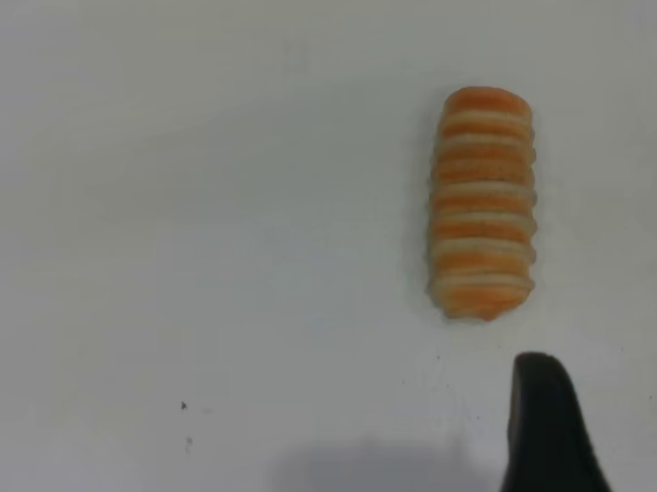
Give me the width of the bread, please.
64 millimeters

